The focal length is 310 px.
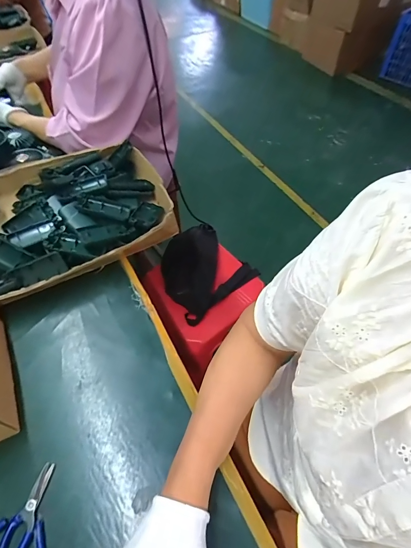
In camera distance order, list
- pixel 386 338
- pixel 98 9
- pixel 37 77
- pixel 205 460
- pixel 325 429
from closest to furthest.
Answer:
pixel 386 338 → pixel 325 429 → pixel 205 460 → pixel 98 9 → pixel 37 77

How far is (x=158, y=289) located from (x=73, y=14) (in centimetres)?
58.5

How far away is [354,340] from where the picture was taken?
0.834 feet

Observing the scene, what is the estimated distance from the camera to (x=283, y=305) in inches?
13.24

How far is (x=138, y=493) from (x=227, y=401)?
13.8cm

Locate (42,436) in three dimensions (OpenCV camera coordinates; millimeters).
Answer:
(-201, 200, 378)

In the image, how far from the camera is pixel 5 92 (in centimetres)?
81.3

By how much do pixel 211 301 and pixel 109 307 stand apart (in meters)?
0.362

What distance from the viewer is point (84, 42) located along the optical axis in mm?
565

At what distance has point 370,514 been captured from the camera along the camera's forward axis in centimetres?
24.2

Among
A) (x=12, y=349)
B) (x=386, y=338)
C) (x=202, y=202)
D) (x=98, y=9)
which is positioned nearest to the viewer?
(x=386, y=338)

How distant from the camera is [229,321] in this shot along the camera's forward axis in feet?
2.526

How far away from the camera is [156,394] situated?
1.342 feet

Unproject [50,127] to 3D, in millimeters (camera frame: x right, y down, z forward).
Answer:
(-357, -338, 708)

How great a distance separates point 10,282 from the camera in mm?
481

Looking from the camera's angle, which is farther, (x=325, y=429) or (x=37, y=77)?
(x=37, y=77)

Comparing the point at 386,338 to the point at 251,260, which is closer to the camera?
the point at 386,338

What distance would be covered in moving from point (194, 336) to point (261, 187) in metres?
1.267

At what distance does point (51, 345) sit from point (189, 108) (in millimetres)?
2041

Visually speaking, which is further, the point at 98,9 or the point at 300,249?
the point at 300,249

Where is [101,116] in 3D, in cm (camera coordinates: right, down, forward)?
(-22.9, -34.6, 67.4)

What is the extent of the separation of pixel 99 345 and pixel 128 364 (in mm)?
52

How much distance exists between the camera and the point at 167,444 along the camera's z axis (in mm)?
372
